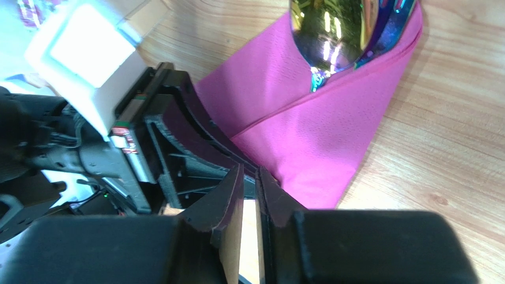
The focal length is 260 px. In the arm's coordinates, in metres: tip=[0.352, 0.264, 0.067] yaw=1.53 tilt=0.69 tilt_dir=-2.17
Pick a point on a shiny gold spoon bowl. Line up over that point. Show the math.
Shiny gold spoon bowl: pixel (329, 36)
Spot straight below the gripper: (289, 134)
Offset right in the picture: about 0.026 m
Offset up in the picture: about 0.071 m
Picture right, in the arm's axes = (cos(yaw), sin(yaw)) = (cos(1.53), sin(1.53)) = (0.041, 0.999)
Picture up, in the arm's axes = (-sin(yaw), cos(yaw)) = (-0.999, 0.041)
Move = offset right * picture right + offset up * picture up = 0.026 * (0.041, 0.999) + 0.071 * (-0.999, 0.041) = (-0.070, 0.029) m
New position = tip + move = (0.352, 0.264) + (-0.070, 0.029) = (0.282, 0.293) m
Length of the move = sqrt((-0.070)^2 + 0.029^2) = 0.076 m
Lined up already (within 0.02 m)? 0.076 >= 0.02, so no
